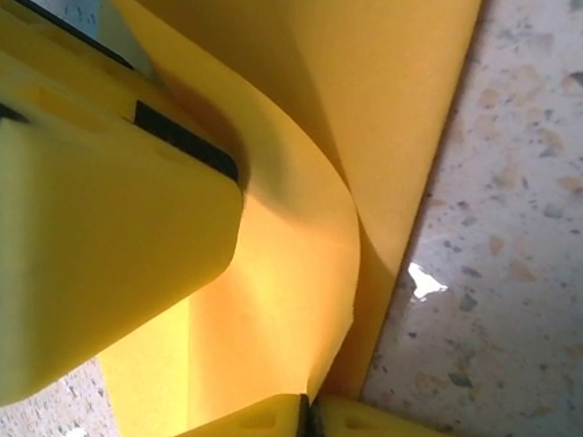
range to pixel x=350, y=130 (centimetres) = 8
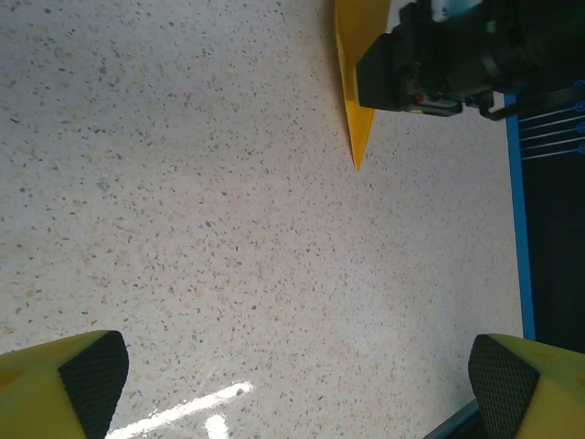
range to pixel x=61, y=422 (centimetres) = 7
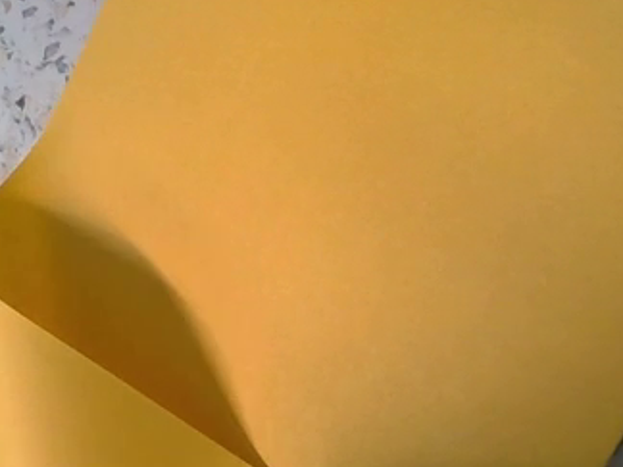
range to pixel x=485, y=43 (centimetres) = 9
